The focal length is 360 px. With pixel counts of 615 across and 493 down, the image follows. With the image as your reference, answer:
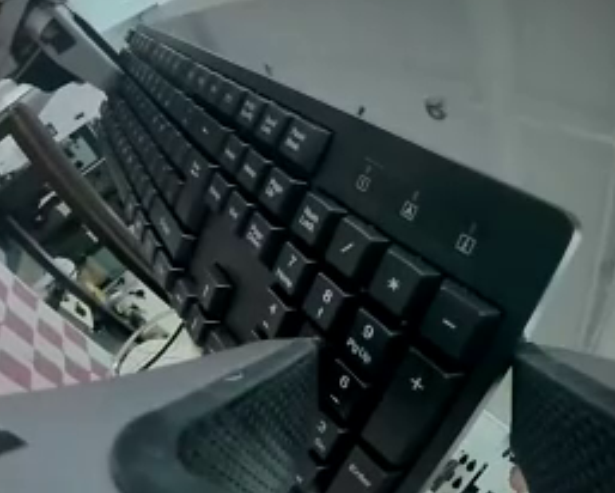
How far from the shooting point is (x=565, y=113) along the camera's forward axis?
2112 mm

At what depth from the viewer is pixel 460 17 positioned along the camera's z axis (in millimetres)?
2299

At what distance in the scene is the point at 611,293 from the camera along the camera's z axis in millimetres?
3102

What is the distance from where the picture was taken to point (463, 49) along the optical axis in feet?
8.274

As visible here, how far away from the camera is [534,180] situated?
2.952 metres

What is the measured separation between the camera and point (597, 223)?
267.2 cm

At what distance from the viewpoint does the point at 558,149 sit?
7.966 feet

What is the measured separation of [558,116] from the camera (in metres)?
2.184
